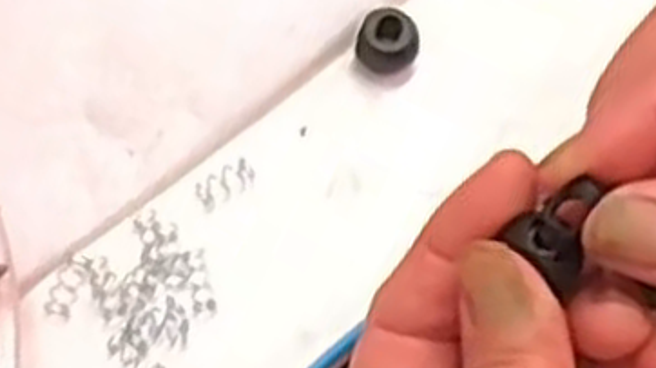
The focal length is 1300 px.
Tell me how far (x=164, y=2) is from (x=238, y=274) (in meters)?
0.082

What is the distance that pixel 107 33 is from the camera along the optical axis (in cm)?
36.0

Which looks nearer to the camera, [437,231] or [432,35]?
[437,231]

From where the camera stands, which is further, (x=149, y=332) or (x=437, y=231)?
(x=149, y=332)

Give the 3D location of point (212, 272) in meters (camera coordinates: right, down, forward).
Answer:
(-0.030, 0.023, 0.338)

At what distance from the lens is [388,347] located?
0.280 meters

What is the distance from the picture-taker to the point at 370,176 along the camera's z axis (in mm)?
352

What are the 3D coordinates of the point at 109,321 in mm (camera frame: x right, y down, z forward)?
(-56, 35, 330)

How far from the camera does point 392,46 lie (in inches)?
14.19

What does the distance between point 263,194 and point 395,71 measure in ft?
0.173

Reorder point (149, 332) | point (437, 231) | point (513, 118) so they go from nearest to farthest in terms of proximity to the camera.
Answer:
1. point (437, 231)
2. point (149, 332)
3. point (513, 118)

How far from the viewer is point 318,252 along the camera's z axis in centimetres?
34.3

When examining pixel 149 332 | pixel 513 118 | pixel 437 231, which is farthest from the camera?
pixel 513 118

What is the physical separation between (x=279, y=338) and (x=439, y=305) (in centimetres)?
6.7

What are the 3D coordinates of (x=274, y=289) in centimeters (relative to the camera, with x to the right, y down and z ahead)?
(-1.4, 2.7, 33.7)

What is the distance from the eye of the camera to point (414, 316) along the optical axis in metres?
0.279

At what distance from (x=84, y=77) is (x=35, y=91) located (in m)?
0.014

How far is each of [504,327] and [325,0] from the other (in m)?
0.136

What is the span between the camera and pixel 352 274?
340 millimetres

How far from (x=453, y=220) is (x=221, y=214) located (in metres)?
0.087

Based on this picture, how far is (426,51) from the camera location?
1.215 ft

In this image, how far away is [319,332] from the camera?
333 mm
